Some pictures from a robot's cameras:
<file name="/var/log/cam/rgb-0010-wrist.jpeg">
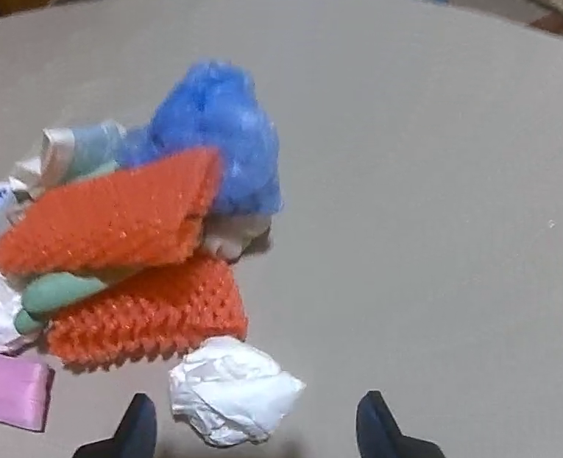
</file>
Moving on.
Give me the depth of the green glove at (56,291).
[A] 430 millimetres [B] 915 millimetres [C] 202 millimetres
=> C
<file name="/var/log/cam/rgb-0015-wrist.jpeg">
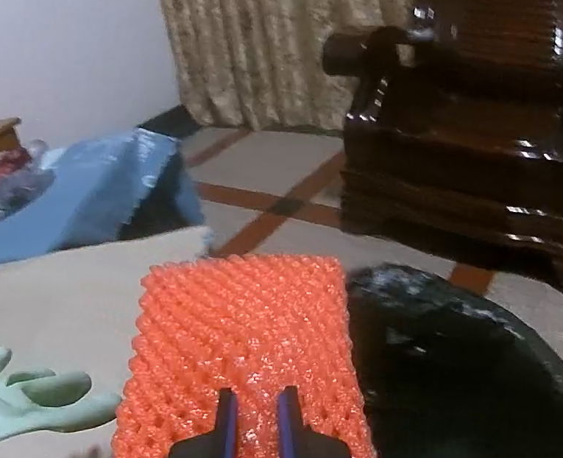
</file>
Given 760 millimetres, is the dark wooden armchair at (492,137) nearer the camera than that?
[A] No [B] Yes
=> A
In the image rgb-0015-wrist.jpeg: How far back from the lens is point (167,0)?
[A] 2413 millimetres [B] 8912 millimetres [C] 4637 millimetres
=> A
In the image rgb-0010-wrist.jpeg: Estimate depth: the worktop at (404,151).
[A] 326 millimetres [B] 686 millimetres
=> A
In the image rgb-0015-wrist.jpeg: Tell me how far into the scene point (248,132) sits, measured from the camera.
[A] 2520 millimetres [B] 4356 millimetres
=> A
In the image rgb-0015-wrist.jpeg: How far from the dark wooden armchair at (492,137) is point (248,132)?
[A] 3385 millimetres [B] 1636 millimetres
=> B
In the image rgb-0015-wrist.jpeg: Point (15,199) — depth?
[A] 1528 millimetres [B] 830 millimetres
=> B
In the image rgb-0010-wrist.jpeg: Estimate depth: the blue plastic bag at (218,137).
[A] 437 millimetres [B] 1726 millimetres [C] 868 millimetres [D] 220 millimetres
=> D
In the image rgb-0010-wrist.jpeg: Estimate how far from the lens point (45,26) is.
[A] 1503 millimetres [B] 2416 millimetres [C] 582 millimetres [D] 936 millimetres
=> C
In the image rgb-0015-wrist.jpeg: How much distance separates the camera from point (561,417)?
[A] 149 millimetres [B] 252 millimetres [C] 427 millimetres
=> B
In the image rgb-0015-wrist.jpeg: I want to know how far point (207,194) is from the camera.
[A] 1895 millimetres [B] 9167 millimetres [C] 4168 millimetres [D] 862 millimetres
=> A
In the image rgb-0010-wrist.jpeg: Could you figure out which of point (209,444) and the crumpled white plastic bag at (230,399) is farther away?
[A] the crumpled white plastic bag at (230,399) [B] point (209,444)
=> B
